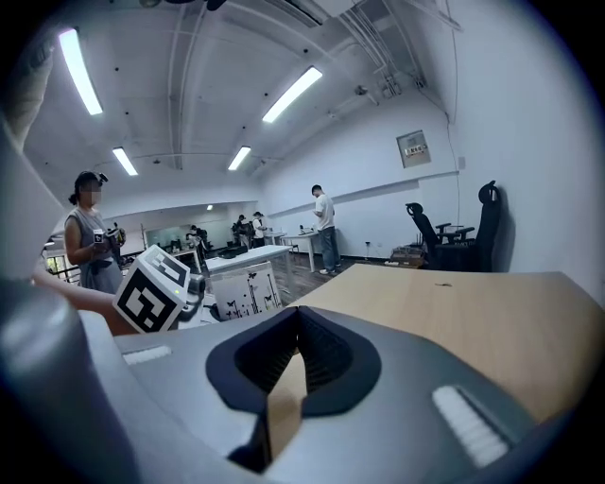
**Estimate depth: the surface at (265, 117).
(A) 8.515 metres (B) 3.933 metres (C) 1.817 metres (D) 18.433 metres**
(C) 1.817 metres

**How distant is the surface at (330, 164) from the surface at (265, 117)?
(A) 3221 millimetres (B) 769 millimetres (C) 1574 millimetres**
(C) 1574 millimetres

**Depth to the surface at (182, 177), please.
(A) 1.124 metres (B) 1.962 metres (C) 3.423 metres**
(C) 3.423 metres

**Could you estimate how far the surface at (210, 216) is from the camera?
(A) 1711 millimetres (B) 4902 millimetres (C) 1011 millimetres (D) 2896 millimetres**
(B) 4902 millimetres

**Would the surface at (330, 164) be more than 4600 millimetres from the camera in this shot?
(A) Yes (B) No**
(B) No

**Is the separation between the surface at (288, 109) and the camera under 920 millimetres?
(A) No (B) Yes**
(A) No

